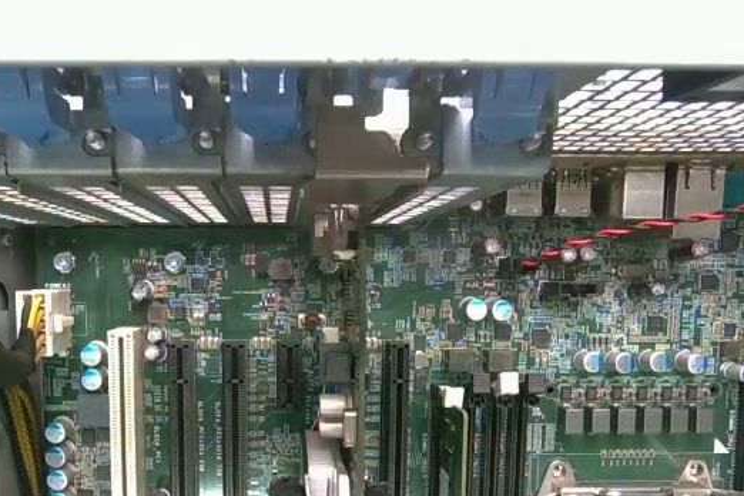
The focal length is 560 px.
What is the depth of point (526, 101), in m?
0.091
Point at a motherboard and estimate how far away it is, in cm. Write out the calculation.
Pixel: (542, 402)
Opposite edges: (42, 381), (737, 425)
Span in pixels = sqrt((737 - 42)^2 + (425 - 381)^2) = 696 px
Physical span: about 27.6 cm
Depth = focal length * physical span / span in pixels = 560 * 27.6 / 696 = 22.2 cm
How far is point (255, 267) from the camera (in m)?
0.215
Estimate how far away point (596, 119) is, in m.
0.133
